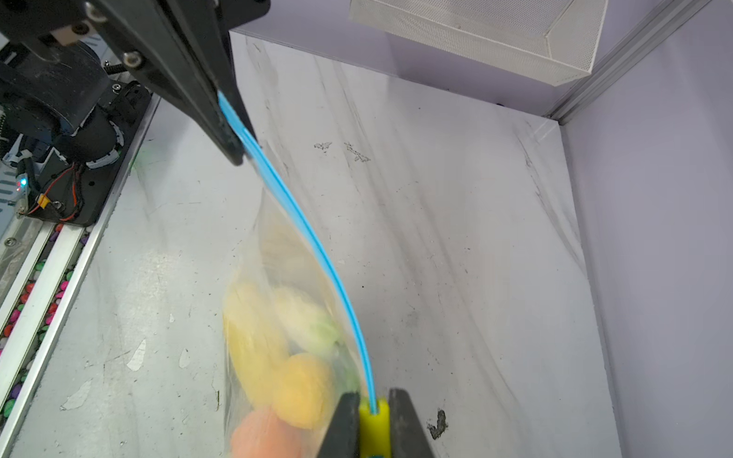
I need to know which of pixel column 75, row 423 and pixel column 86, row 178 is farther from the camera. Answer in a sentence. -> Comparing how far pixel column 75, row 423 and pixel column 86, row 178 are from the camera, the farther is pixel column 86, row 178.
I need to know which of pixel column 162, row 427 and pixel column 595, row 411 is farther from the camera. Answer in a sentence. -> Comparing how far pixel column 162, row 427 and pixel column 595, row 411 are from the camera, the farther is pixel column 595, row 411.
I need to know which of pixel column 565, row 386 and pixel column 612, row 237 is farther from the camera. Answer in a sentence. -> Comparing how far pixel column 565, row 386 and pixel column 612, row 237 are from the camera, the farther is pixel column 612, row 237.
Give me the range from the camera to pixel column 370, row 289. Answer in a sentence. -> The estimated depth of pixel column 370, row 289 from the camera is 429 mm.
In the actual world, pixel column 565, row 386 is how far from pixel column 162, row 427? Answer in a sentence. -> The direct distance between pixel column 565, row 386 and pixel column 162, row 427 works out to 510 mm.
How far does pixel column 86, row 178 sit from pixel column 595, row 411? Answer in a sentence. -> In the real scene, pixel column 595, row 411 and pixel column 86, row 178 are separated by 735 mm, point to point.
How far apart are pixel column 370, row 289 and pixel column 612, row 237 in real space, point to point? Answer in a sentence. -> The distance from pixel column 370, row 289 to pixel column 612, row 237 is 428 mm.
